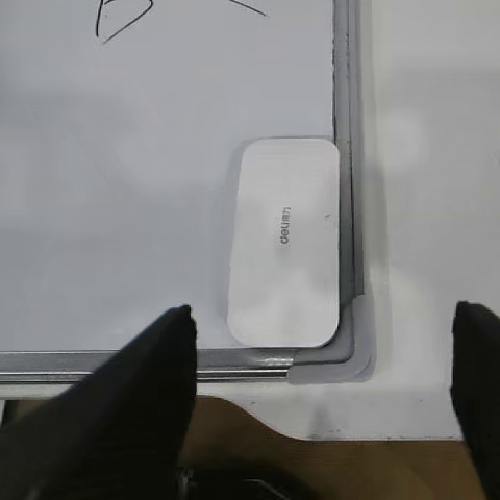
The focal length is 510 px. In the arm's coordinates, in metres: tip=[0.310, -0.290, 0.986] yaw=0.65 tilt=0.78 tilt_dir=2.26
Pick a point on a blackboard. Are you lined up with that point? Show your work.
Blackboard: pixel (350, 125)
Going straight down, the gripper lands at: (329, 387)
Error right in the picture ≈ 0.018 m
Error up in the picture ≈ 0.174 m
Picture right, in the arm's axes = (cos(yaw), sin(yaw)) = (cos(0.65), sin(0.65)) = (0.796, 0.605)
Picture up, in the arm's axes = (-sin(yaw), cos(yaw)) = (-0.605, 0.796)
Move = error right × picture right + error up × picture up = 0.018 × (0.796, 0.605) + 0.174 × (-0.605, 0.796) = (-0.091, 0.149) m
New position = tip + move = (0.310, -0.290) + (-0.091, 0.149) = (0.219, -0.141) m
Distance to move = √((-0.091)² + 0.149²) = 0.175 m
Lined up (within 0.02 m)? 0.175 ≥ 0.02, so no
